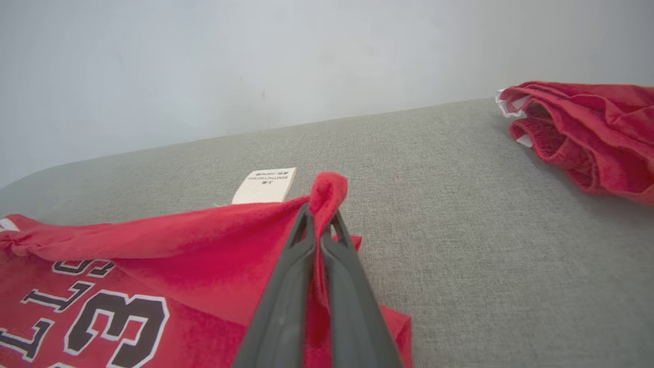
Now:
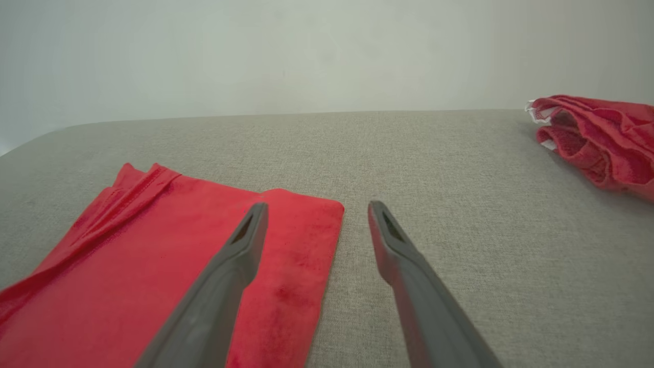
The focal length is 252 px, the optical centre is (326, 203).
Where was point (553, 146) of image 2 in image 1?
[529, 143]
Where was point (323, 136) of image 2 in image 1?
[271, 160]
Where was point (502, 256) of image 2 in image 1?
[460, 309]
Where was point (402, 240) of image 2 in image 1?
on the gripper
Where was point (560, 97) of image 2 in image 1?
[531, 84]
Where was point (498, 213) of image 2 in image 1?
[460, 245]
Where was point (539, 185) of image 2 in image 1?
[512, 199]
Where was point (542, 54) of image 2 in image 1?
[518, 30]
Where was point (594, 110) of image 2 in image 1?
[573, 98]
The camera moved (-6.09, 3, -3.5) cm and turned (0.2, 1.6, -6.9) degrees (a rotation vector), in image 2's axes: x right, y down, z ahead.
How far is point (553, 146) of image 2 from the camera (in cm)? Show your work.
Match in image 1: (529, 143)
Lens distortion: too large to triangulate
Depth by eye ≈ 26.4 cm
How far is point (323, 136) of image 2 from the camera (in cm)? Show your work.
Match in image 1: (271, 160)
Lens distortion: small
Without the rotation = (271, 160) rotated by (-0.2, -1.6, 6.9) degrees = (269, 154)
Shift in x = 269 - 323 = -54 px
Pixels from centre = 269 - 326 = -57 px
Depth = (focal length × move right - pixels from centre × move ahead) / shift = (252 × (-6.09) - (-57) × (-3.5)) / (-54) = (-1534.68 - 199.5) / (-54) = -1734.18 / (-54) = 32.1 cm
